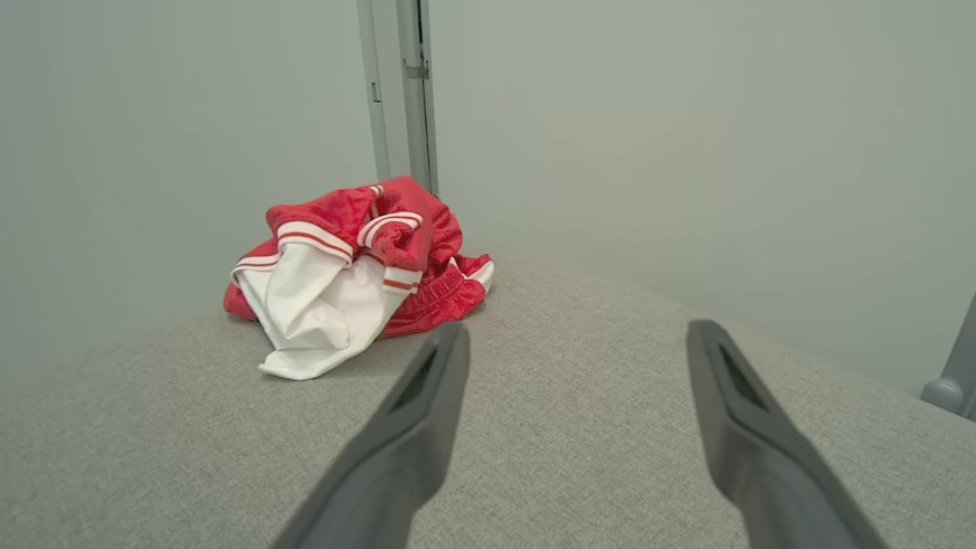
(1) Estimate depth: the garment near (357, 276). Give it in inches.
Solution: 16.7 inches
